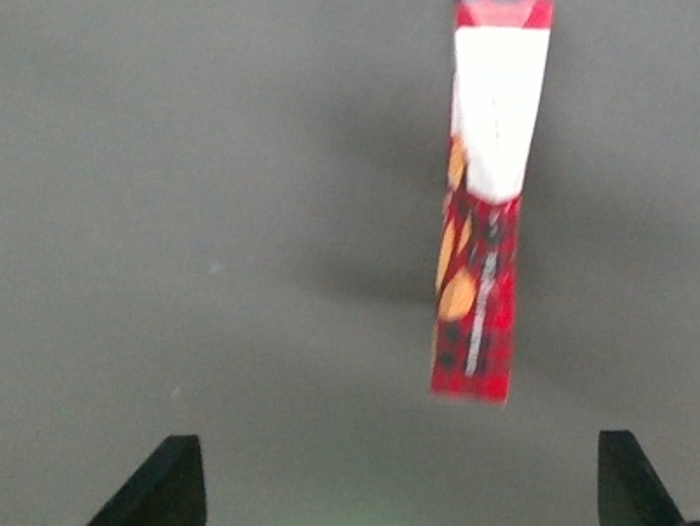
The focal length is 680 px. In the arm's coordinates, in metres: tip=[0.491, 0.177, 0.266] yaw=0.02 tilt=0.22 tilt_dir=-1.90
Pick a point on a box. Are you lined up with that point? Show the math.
Box: at (484, 215)
Going straight down, the gripper lands at: (446, 194)
Error right in the image ≈ 0.019 m
Error up in the image ≈ -0.004 m
Image right, in the arm's axes = (cos(yaw), sin(yaw)) = (cos(0.02), sin(0.02)) = (1.000, 0.020)
Image up, in the arm's axes = (-sin(yaw), cos(yaw)) = (-0.020, 1.000)
Move = error right × image right + error up × image up = 0.019 × (1.000, 0.020) + (-0.004) × (-0.020, 1.000) = (0.019, -0.004) m
Target = tip + move = (0.491, 0.177) + (0.019, -0.004) = (0.510, 0.173) m
Distance to move = √(0.019² + (-0.004)²) = 0.019 m
Lined up (within 0.02 m)? 0.019 < 0.02, so yes
